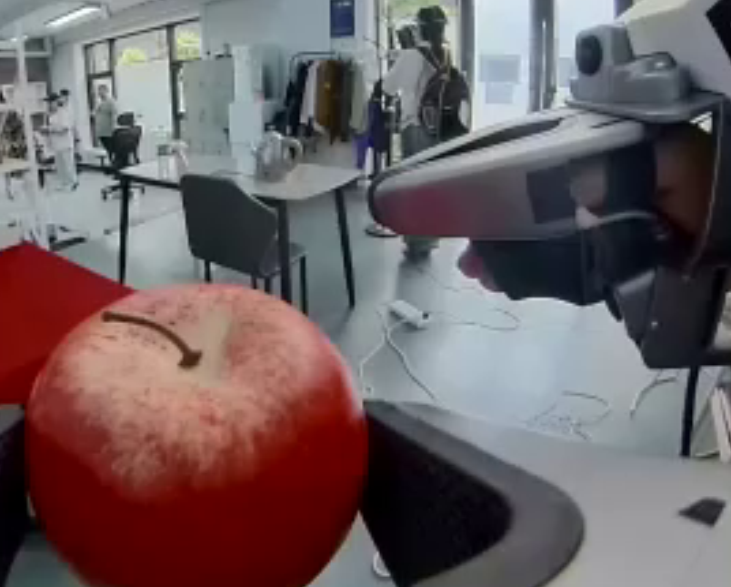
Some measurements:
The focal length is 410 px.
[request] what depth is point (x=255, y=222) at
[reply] Around 4.9 feet.
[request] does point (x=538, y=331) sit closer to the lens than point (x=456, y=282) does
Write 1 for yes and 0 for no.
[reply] 1
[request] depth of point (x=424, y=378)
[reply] It's 5.9 feet away.
